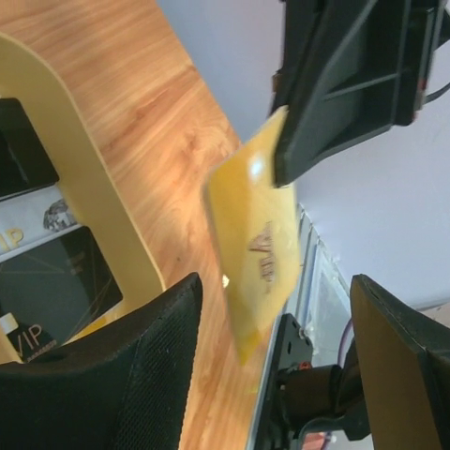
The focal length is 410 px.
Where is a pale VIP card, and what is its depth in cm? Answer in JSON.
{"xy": [22, 220], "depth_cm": 22.3}
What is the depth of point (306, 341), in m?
0.50
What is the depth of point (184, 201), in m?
0.38
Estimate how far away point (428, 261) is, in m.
0.69
